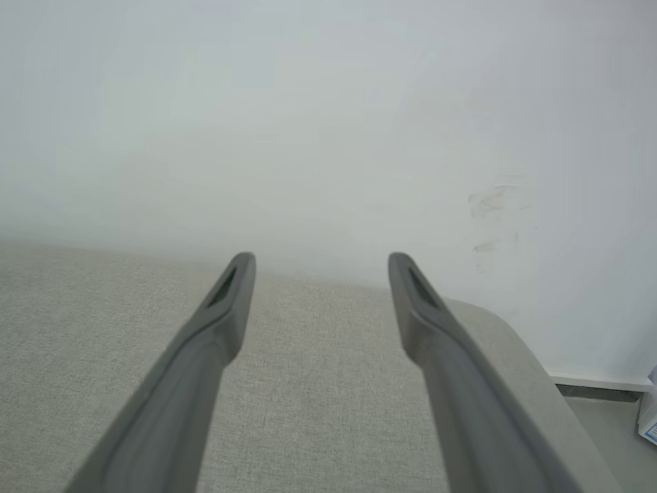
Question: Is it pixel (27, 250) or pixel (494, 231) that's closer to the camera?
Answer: pixel (27, 250)

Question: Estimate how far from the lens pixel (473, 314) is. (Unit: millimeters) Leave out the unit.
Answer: 517

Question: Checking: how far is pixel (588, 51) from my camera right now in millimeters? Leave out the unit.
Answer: 506

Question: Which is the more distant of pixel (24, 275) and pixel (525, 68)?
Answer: pixel (525, 68)

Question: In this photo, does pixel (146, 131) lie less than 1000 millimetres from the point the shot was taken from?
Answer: Yes

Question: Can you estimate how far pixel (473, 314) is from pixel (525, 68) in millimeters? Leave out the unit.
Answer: 389

